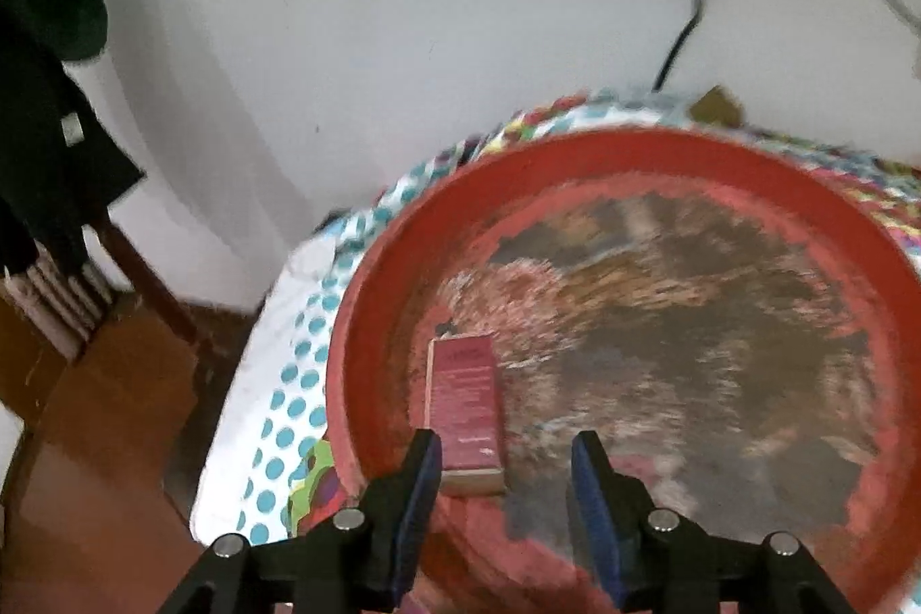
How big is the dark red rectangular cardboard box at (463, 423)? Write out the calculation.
Physical size ≈ 6.7 cm
Edge pixels: (461, 334), (466, 496)
Size in pixels = √((466 - 461)² + (496 - 334)²) = 162 px
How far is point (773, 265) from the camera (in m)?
0.21
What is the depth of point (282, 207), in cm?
64.7
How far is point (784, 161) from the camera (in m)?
0.22
